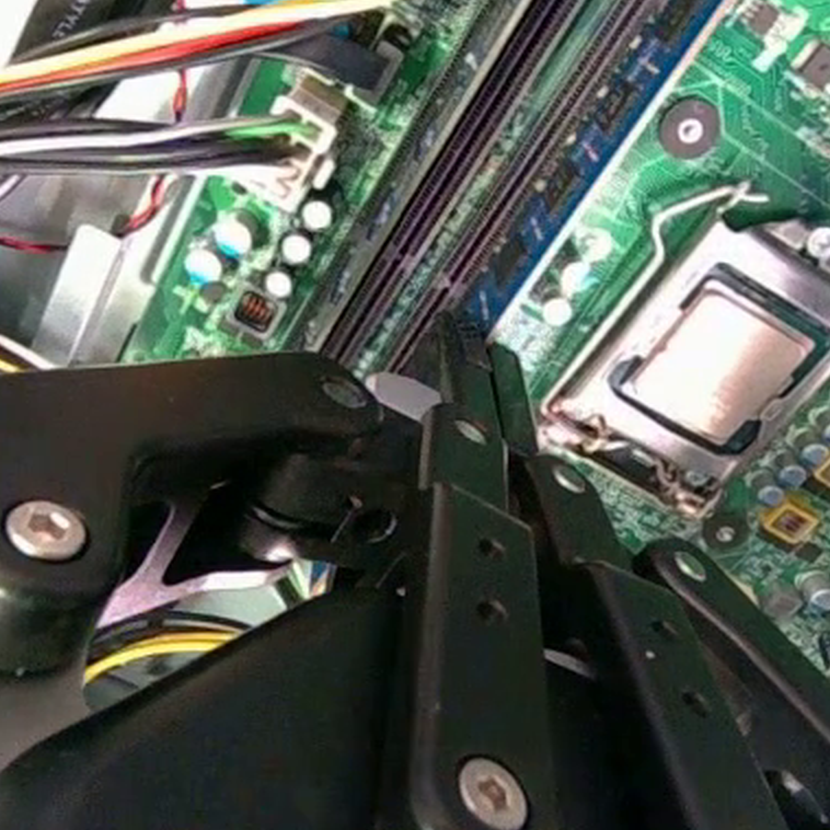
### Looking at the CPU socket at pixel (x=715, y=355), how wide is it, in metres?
around 0.065 m

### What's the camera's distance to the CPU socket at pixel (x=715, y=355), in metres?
around 0.194 m

